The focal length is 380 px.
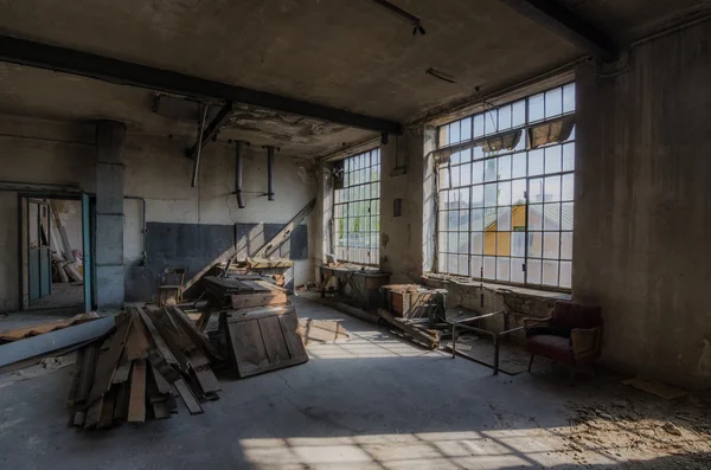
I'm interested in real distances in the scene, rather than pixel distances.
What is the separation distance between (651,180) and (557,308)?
1.70 m

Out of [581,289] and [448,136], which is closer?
[581,289]

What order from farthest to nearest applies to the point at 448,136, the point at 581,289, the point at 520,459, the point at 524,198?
1. the point at 448,136
2. the point at 524,198
3. the point at 581,289
4. the point at 520,459

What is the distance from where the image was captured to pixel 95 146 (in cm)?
772

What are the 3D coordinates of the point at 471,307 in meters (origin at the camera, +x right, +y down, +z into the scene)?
(1.86, 1.16, 6.08)

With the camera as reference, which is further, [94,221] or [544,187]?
[94,221]

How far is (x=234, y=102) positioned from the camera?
5.67m

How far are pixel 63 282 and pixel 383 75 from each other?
11981 millimetres

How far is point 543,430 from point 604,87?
3.83 m

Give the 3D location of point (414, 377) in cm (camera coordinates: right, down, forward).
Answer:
(66, 159, 423)

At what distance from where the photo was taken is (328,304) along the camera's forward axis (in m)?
8.35

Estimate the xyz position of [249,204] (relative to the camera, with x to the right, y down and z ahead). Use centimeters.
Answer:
(-267, -77, 951)

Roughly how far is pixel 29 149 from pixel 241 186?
157 inches

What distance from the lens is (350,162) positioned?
1002 centimetres

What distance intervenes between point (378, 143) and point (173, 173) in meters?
4.71

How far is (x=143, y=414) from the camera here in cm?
301

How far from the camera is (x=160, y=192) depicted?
27.7 feet

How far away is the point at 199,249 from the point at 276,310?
15.6 ft

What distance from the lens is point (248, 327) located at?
4.60 meters

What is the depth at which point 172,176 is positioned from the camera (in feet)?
28.1

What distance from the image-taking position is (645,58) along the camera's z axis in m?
4.08

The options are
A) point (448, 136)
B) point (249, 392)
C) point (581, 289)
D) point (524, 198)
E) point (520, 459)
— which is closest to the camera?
point (520, 459)

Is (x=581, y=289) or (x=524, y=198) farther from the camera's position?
(x=524, y=198)
